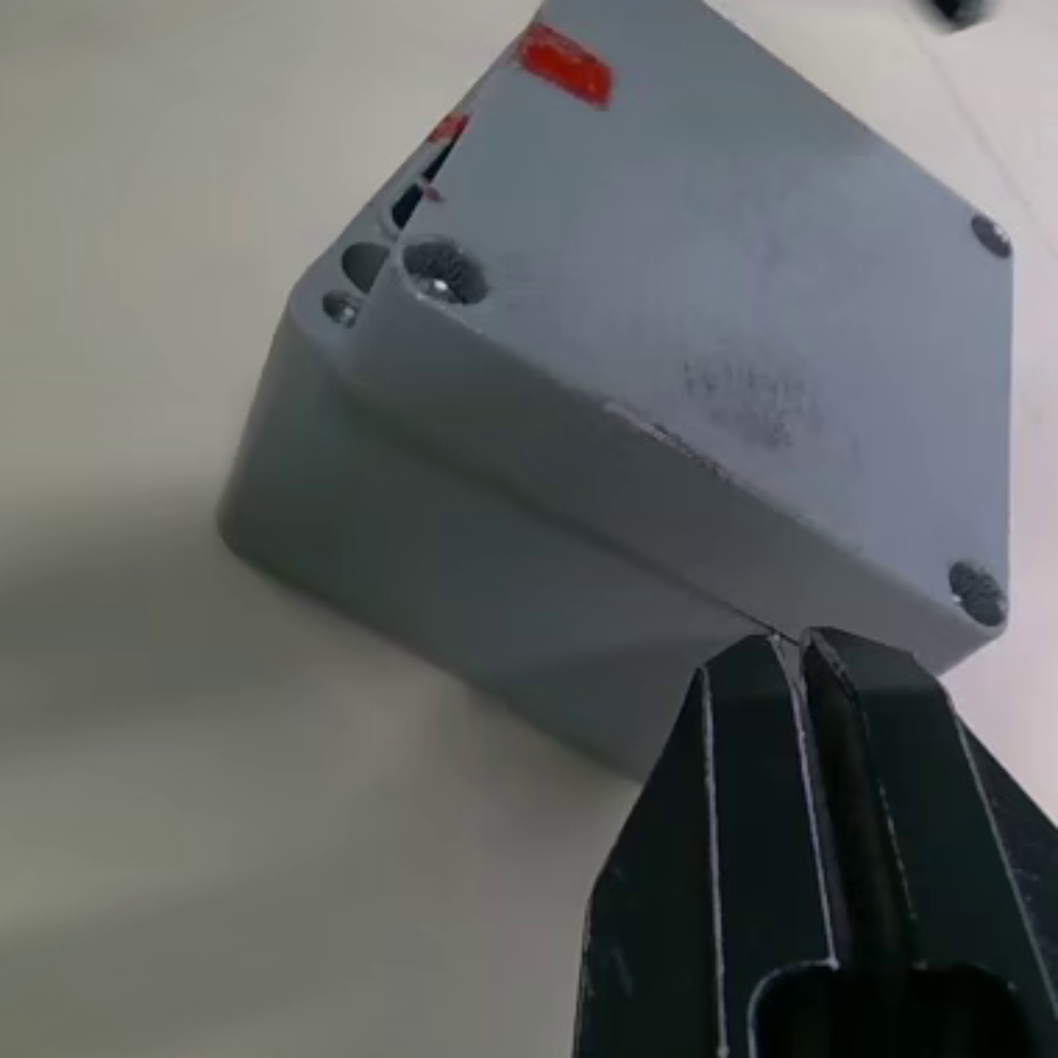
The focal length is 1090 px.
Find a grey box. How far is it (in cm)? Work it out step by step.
Location: (633, 393)
Edges: (371, 204), (968, 652)
Apparent size = √((968 - 371)² + (652 - 204)²) = 746 px
True size ≈ 7.7 cm
Depth = focal length × true size / apparent size = 1090 × 7.7 / 746 = 11.3 cm
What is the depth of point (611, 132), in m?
0.127
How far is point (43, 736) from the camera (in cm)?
11.0
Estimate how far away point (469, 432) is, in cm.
10.5
